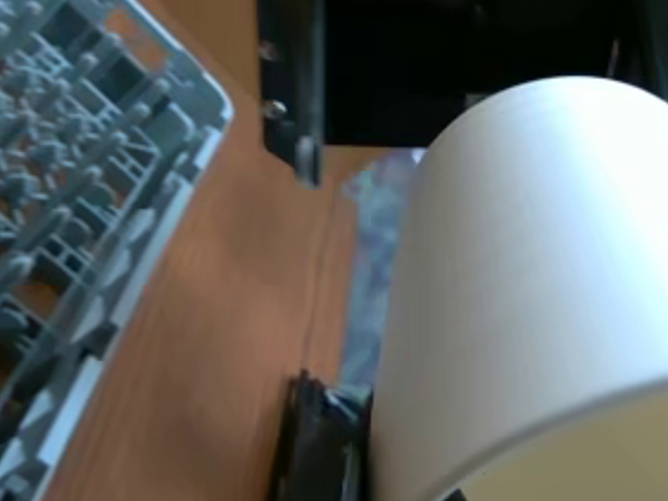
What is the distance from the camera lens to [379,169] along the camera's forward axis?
1024 mm

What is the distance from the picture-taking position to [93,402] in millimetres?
515

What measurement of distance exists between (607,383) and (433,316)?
0.106 feet

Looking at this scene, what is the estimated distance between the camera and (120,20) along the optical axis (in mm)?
653

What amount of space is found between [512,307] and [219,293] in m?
0.614

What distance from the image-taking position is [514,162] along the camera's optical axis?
114mm

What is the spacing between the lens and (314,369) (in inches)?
28.82

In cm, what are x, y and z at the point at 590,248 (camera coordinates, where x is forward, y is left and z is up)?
(8.5, -2.9, 0.0)

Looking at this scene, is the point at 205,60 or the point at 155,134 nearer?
the point at 155,134

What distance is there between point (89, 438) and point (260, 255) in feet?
0.998

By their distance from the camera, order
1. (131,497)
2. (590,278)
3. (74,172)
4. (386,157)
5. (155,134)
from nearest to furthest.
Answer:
(590,278)
(131,497)
(74,172)
(155,134)
(386,157)

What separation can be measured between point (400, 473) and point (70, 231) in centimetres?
50.1

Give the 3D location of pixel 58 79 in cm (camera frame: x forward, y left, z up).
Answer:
(62.8, 22.3, 14.0)

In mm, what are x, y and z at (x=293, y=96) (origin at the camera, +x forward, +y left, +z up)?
(222, 11, 45)

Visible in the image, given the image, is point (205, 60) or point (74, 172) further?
point (205, 60)

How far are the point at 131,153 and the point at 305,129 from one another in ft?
1.536

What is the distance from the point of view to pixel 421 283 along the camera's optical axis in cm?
10.8

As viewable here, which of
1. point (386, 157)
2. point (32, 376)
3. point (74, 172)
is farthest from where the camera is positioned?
point (386, 157)

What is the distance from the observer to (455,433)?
0.075 m

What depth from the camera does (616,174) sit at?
0.100 metres

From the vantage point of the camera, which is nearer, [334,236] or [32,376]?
[32,376]

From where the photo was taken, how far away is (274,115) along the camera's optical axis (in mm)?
233
